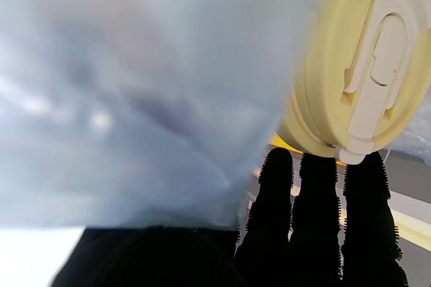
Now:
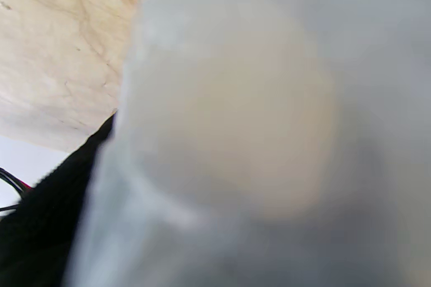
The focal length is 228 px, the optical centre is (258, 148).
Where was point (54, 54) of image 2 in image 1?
out of view
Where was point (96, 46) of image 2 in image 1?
out of view
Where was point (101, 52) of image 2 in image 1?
out of view
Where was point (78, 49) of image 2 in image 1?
out of view
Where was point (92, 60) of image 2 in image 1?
out of view
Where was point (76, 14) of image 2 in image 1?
out of view
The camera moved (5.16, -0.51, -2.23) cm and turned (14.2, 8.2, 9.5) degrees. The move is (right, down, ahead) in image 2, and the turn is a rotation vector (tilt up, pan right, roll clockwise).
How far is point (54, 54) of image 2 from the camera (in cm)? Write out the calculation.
Same point in image 1: out of view, so can't triangulate
Estimated depth: about 17.3 cm
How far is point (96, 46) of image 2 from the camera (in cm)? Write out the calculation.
Same point in image 1: out of view, so can't triangulate
Estimated depth: about 15.5 cm
